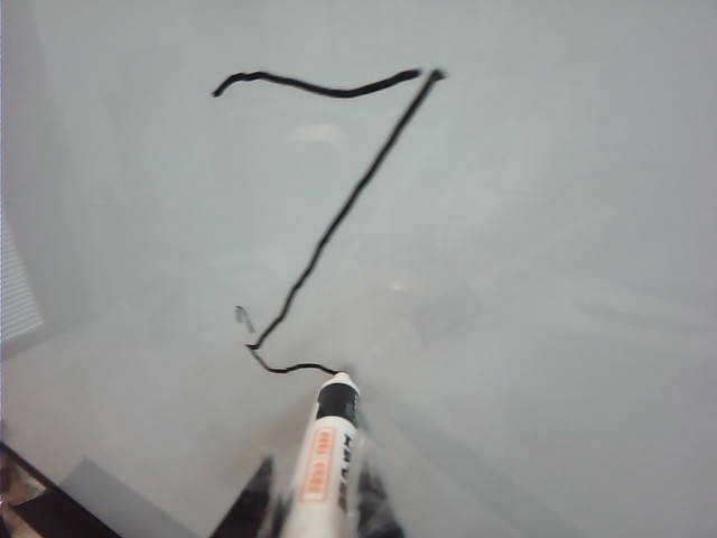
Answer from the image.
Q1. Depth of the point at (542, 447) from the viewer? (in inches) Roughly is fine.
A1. 6 inches

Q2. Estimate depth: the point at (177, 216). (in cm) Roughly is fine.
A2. 22 centimetres

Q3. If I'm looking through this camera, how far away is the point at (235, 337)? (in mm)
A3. 225 millimetres

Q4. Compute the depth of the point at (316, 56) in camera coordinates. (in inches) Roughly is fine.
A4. 6 inches

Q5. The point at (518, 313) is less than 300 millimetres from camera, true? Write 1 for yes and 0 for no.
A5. 1

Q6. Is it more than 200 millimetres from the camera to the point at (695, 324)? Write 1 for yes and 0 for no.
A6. 0

